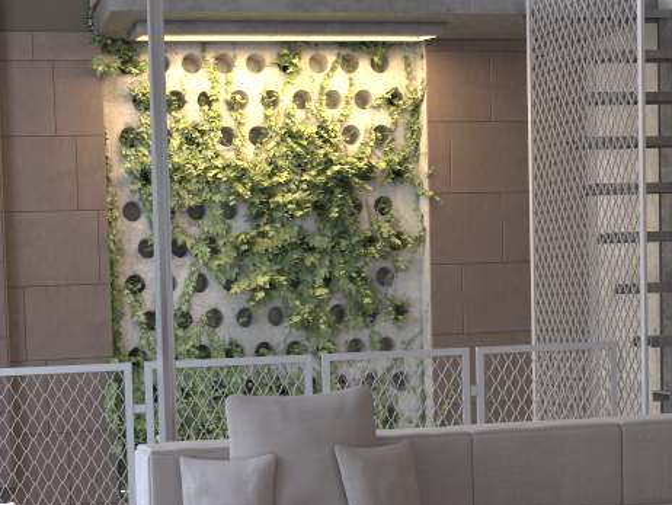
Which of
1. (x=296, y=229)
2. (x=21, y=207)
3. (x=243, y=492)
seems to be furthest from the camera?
(x=296, y=229)

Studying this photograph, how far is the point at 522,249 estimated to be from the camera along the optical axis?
31.1 feet

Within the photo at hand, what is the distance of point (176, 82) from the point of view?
29.4 ft

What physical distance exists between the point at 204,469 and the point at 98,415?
427 cm

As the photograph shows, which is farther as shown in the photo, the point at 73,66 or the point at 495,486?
the point at 73,66

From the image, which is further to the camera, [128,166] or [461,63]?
[461,63]

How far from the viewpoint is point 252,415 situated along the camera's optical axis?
4504 millimetres

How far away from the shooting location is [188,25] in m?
8.25

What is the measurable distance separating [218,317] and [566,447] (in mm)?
4520

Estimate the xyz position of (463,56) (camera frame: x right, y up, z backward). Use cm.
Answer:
(88, 138, -941)

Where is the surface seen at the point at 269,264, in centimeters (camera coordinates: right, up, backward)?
(-47, -8, -901)

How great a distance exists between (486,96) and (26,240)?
343 centimetres

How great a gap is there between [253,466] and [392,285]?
5031mm

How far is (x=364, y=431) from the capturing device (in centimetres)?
462

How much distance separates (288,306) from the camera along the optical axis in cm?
913

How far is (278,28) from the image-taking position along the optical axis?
8.43 meters

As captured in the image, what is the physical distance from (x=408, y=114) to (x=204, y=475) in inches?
213

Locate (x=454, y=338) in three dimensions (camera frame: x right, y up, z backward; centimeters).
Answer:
(84, -62, -931)

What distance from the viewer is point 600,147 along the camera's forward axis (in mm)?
7676

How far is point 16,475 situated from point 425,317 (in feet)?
10.3

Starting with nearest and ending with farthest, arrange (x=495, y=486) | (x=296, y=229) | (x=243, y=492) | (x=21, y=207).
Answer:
(x=243, y=492) → (x=495, y=486) → (x=21, y=207) → (x=296, y=229)

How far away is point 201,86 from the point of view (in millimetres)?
9003
